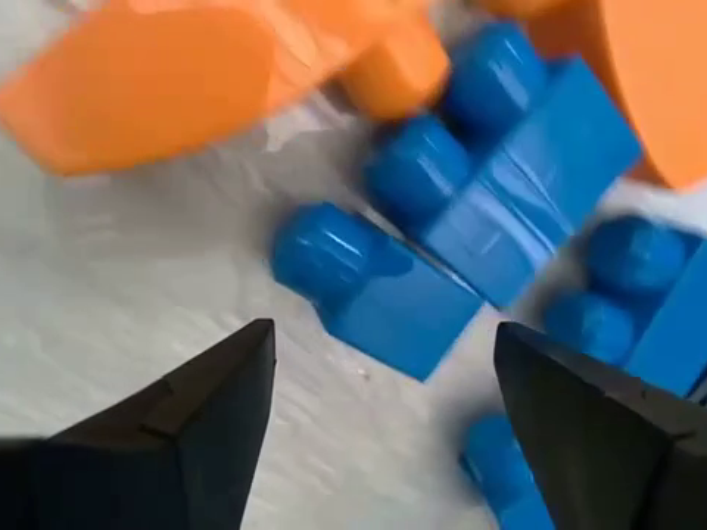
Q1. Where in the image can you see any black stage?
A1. I don't see any black stage in this image.

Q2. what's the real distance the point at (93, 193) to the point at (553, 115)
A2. Approximately 127 millimeters

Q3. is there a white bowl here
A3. No

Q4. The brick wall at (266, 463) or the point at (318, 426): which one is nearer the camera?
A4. I can't find the brick wall in this picture.

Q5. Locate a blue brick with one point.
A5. (376, 296)

